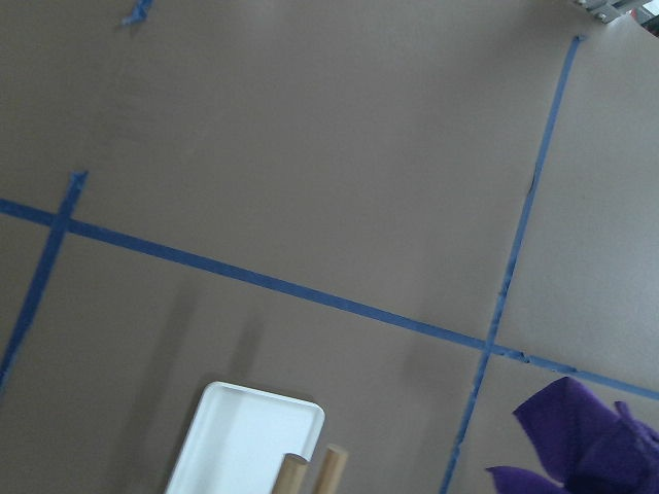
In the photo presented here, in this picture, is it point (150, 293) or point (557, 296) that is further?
point (557, 296)

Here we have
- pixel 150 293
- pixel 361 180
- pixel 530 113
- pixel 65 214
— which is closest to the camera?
pixel 65 214

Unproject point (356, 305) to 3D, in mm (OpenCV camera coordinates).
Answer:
(24, 50, 431)

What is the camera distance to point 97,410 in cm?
35.4

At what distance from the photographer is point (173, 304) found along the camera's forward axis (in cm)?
37.1

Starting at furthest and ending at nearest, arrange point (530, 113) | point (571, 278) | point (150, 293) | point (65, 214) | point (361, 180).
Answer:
point (571, 278)
point (530, 113)
point (361, 180)
point (150, 293)
point (65, 214)

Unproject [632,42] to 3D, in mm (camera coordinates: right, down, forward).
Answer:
(347, -238, 546)

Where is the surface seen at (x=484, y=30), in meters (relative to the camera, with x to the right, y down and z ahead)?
(0.151, -0.215, 0.467)

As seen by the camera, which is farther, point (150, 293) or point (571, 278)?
point (571, 278)

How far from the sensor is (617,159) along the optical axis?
54.6cm

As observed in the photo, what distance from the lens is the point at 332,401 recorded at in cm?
42.7

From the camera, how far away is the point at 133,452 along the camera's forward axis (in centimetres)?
36.6

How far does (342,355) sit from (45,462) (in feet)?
0.785

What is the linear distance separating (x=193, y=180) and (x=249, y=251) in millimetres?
71

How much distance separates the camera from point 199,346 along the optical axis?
38.0cm

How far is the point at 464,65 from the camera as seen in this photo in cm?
46.1

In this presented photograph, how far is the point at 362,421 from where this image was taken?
44.0 cm

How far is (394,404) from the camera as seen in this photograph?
1.482 ft

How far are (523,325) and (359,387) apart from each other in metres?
0.196

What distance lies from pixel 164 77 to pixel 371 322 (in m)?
0.266

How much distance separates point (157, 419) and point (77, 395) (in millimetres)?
60

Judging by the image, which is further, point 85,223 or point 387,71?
point 387,71

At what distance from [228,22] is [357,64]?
0.374ft
